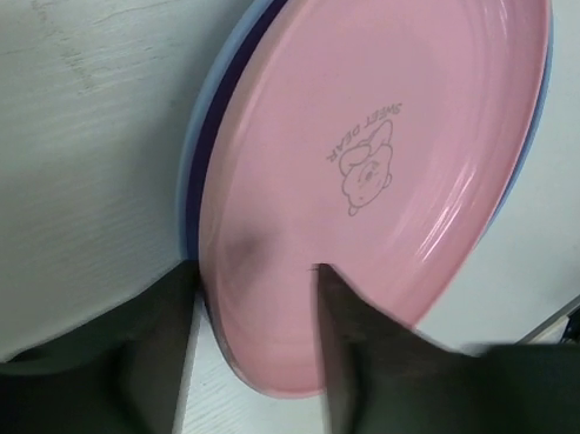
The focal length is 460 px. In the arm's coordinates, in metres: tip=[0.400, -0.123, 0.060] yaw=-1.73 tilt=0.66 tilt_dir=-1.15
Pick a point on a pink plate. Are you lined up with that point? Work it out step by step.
Pink plate: pixel (380, 111)
Spot straight below the gripper: (223, 241)
Error right in the picture: about 0.079 m
Error up in the picture: about 0.031 m
Picture right, in the arm's axes = (cos(yaw), sin(yaw)) = (cos(-1.73), sin(-1.73)) = (-0.159, -0.987)
Picture up, in the arm's axes = (-sin(yaw), cos(yaw)) = (0.987, -0.159)
Move = error right * picture right + error up * picture up = 0.079 * (-0.159, -0.987) + 0.031 * (0.987, -0.159) = (0.018, -0.083) m
Goal = tip + move = (0.400, -0.123) + (0.018, -0.083) = (0.418, -0.206) m
Length of the move = sqrt(0.018^2 + (-0.083)^2) = 0.085 m
Lined up (within 0.02 m)? 0.085 >= 0.02, so no
